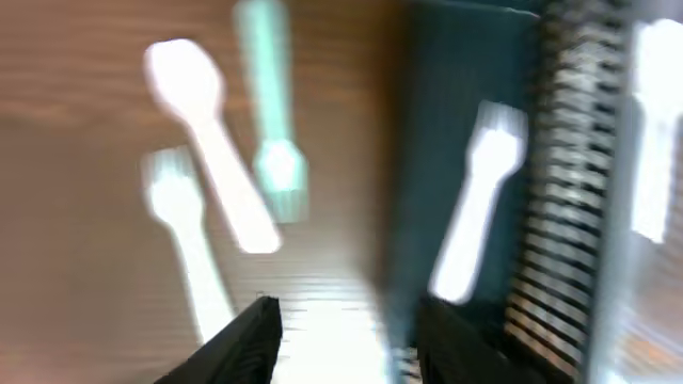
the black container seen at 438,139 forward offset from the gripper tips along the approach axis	189 millimeters
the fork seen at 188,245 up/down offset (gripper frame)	down by 77 millimeters
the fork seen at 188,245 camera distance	257 millimeters
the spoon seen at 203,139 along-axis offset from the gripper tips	172 millimeters
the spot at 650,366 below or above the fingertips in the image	below
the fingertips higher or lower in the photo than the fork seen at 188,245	lower
